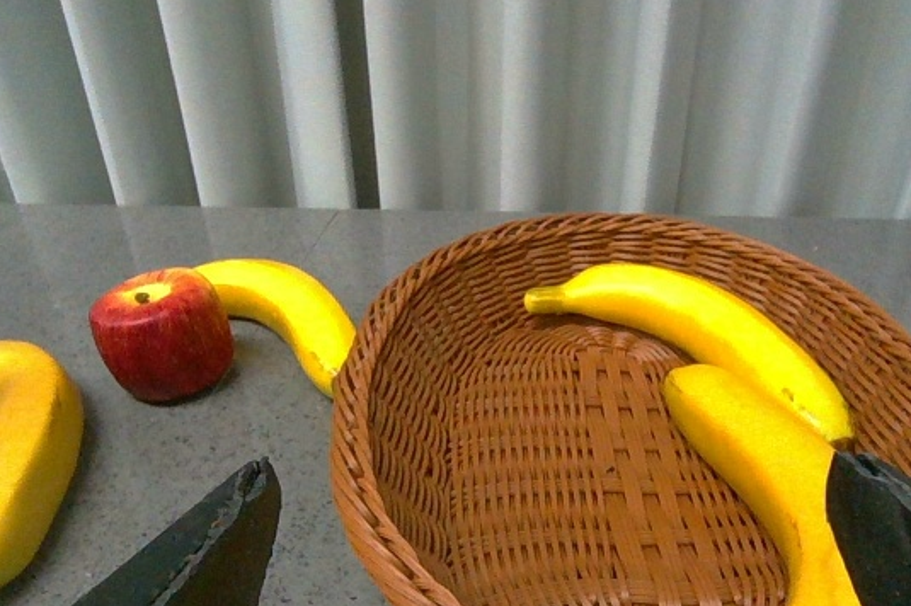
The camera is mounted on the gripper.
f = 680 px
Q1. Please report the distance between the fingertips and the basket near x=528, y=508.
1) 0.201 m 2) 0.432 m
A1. 1) 0.201 m

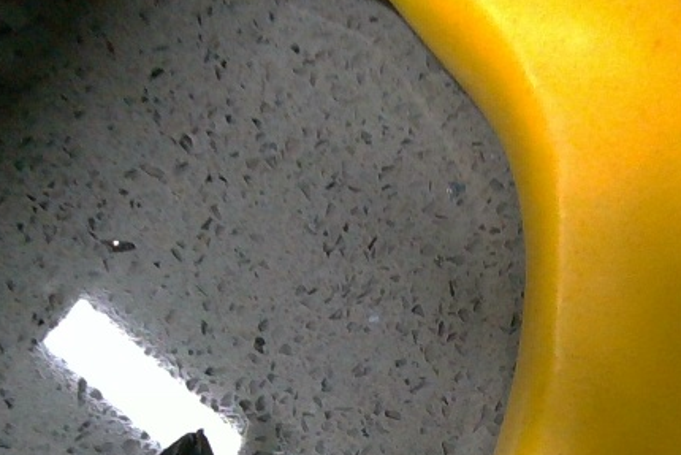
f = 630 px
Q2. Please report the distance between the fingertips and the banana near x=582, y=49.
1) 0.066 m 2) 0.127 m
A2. 1) 0.066 m

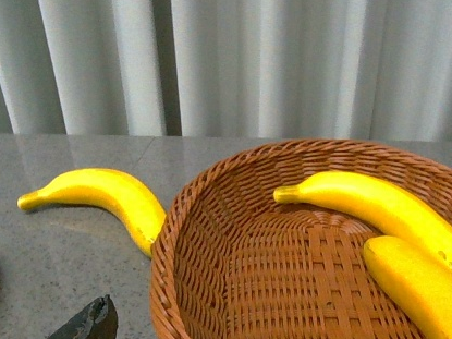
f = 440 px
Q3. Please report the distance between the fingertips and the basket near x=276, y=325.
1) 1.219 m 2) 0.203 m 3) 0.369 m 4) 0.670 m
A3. 2) 0.203 m

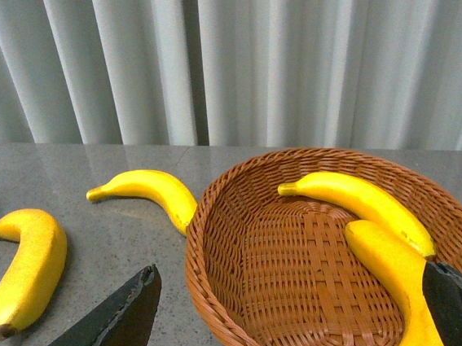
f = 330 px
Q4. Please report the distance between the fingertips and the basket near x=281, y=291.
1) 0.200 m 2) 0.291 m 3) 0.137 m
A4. 1) 0.200 m

